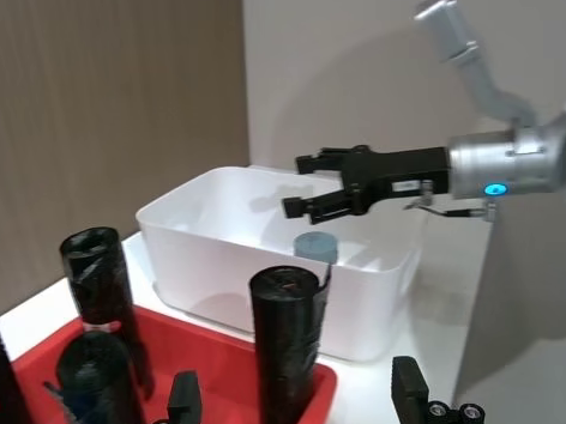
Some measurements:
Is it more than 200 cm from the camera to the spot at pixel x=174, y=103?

no

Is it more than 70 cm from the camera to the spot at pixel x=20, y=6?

no

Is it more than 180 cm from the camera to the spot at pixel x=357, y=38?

no

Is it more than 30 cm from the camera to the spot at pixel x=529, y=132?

yes

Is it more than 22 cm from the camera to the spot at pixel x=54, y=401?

yes

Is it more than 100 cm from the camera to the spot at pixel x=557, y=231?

no

